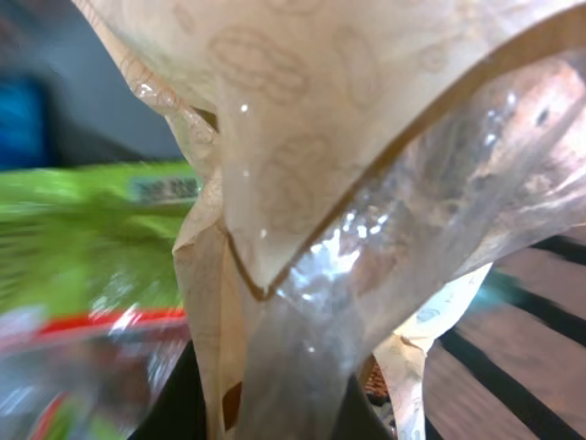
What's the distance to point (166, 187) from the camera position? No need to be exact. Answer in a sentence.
In this image, the depth of point (166, 187) is roughly 22 cm.
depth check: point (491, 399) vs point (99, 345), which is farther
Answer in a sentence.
For point (491, 399) versus point (99, 345), the deeper object is point (491, 399).
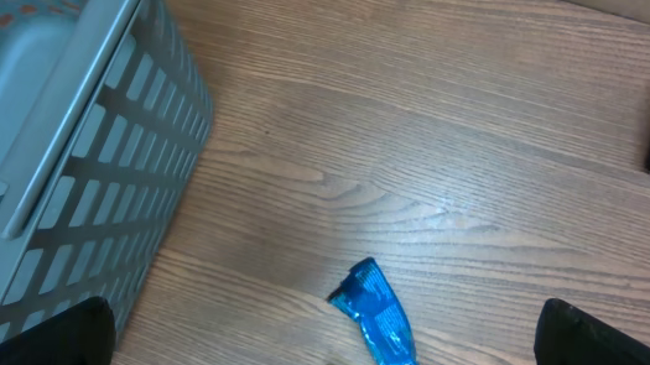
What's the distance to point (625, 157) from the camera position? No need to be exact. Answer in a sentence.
In this image, the depth of point (625, 157) is roughly 42 cm.
